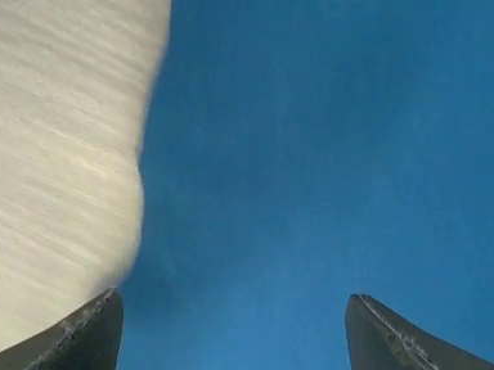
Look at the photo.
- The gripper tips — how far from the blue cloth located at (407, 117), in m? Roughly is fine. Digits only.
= 0.20
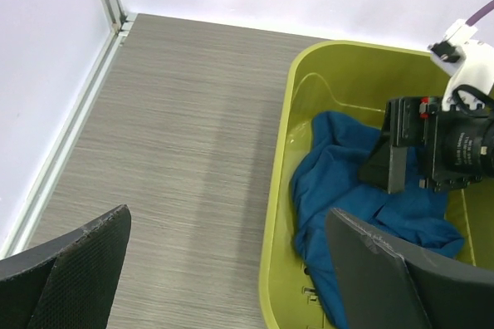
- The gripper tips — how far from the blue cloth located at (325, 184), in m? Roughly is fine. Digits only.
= 0.31
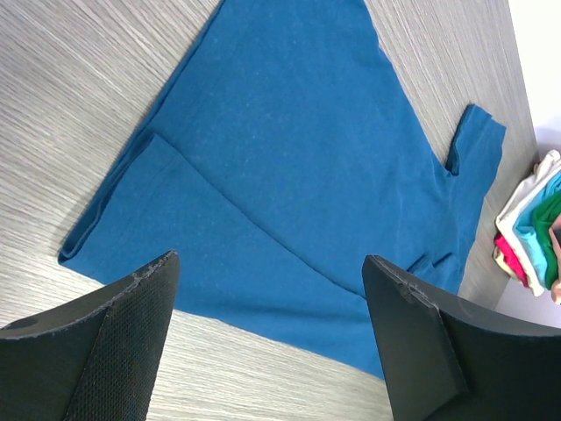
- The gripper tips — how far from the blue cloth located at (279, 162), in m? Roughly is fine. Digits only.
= 0.18
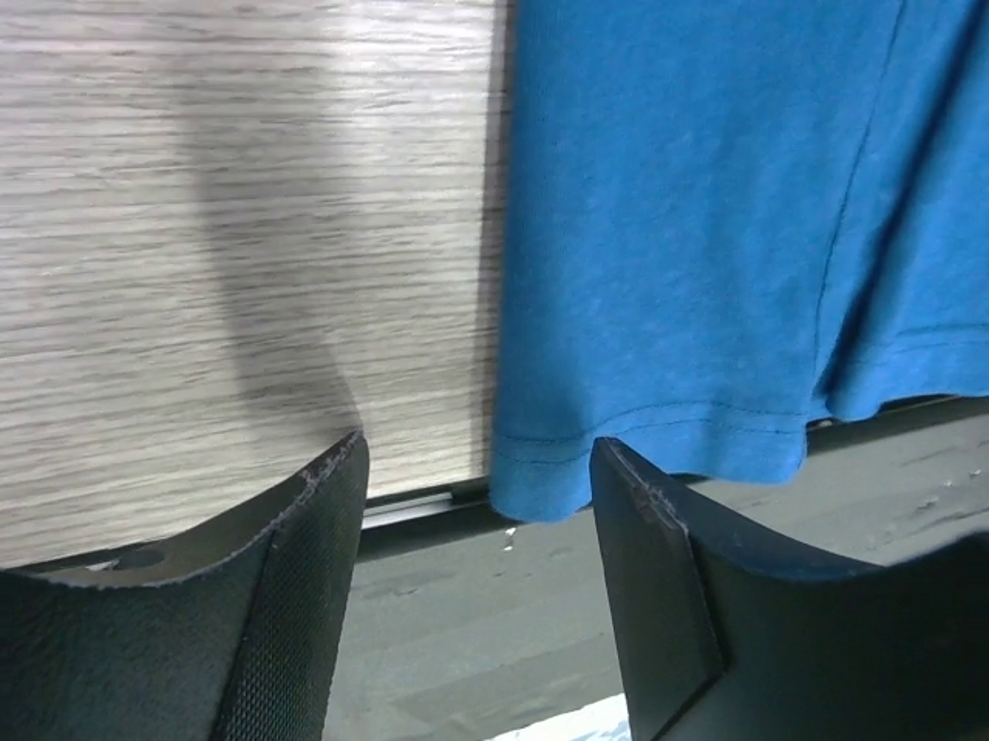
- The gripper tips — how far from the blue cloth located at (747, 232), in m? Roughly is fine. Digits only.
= 0.09
